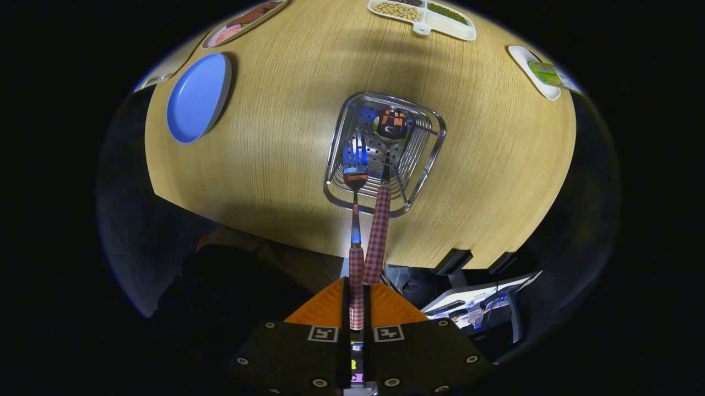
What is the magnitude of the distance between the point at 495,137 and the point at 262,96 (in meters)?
0.324

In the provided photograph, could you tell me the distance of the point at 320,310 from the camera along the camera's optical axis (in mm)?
88

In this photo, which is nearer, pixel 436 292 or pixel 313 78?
pixel 313 78

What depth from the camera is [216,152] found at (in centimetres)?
22.9

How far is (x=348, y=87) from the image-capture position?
0.168 m

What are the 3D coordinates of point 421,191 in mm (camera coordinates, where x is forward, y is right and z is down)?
(241, 90, -22)

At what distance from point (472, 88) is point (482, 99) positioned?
2.2 cm

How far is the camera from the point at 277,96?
0.177 metres

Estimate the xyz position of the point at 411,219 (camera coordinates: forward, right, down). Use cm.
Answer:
(27.3, 8.5, 2.6)

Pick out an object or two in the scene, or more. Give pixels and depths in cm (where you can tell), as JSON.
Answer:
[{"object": "small white dish", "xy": [524, 60]}, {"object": "spoon", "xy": [380, 220]}, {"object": "blue plate", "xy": [199, 95]}, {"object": "white divided tray", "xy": [441, 23]}, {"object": "wooden table", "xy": [275, 165], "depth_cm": 24.0}, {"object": "fork", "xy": [356, 220]}]

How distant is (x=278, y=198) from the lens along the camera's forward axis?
10.85 inches

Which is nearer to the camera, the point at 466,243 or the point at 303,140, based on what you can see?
the point at 303,140

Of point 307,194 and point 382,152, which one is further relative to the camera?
point 307,194

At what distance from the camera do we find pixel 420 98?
0.548ft

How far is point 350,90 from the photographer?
6.70 inches

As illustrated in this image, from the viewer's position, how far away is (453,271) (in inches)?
12.21

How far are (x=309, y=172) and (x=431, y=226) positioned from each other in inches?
8.40

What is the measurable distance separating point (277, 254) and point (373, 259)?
29.1 centimetres
